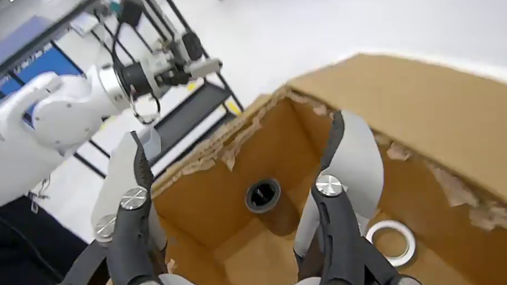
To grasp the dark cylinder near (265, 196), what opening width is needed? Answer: Approx. 4.3cm.
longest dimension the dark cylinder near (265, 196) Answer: Approx. 8.3cm.
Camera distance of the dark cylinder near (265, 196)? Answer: Approx. 34.9cm.
